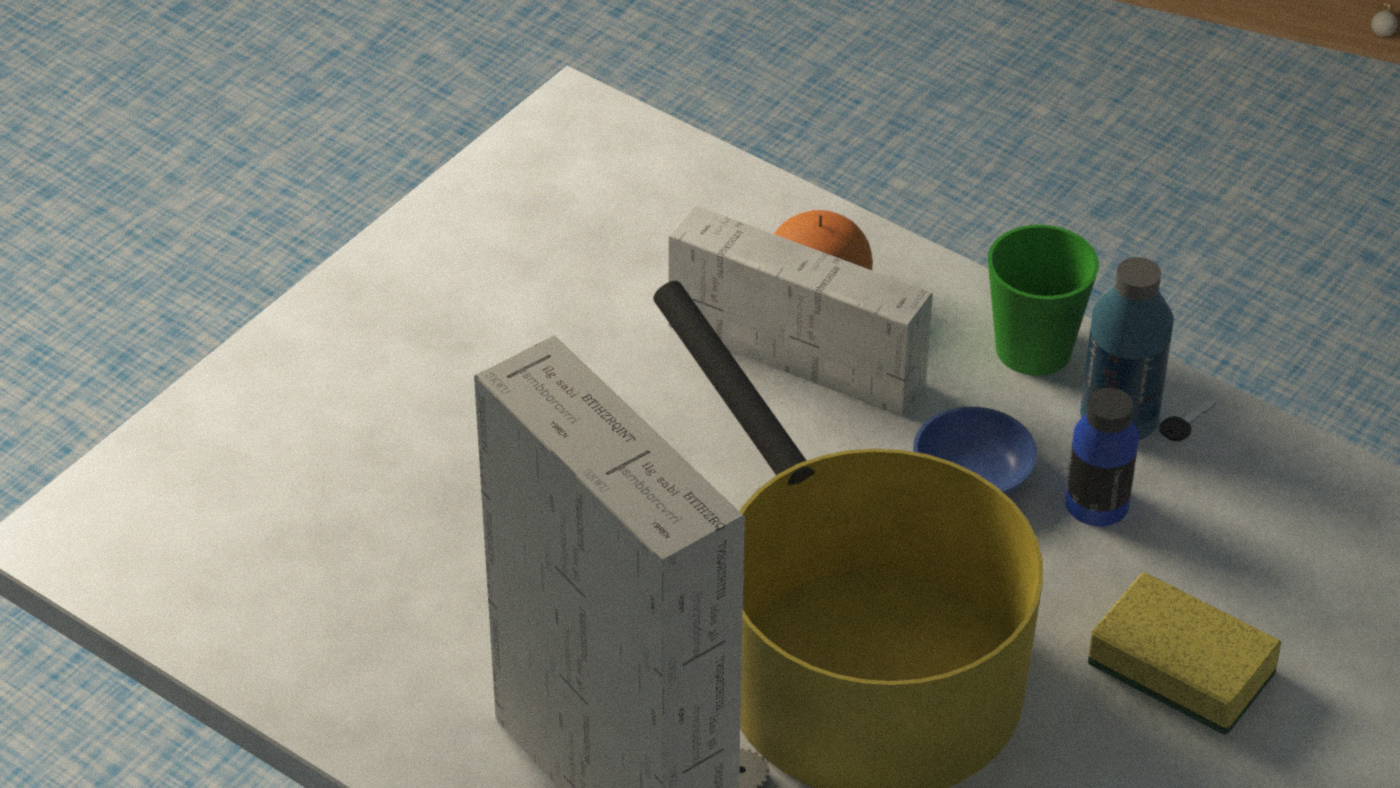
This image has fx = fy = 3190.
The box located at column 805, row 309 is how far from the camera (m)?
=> 2.23 meters
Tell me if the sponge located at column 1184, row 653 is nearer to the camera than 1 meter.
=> Nope
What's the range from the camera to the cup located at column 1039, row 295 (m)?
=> 2.30 meters
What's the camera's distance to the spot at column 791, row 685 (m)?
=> 1.95 meters
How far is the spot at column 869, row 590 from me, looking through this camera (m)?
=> 2.12 meters
